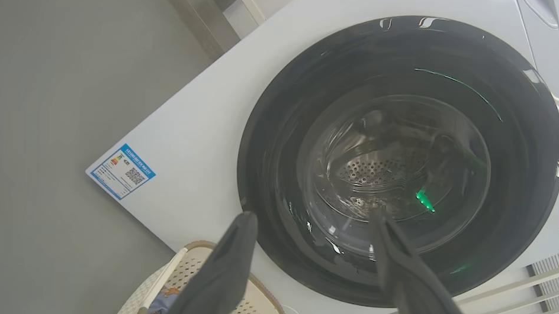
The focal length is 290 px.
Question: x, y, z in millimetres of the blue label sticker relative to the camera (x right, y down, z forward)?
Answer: (-349, -24, 501)

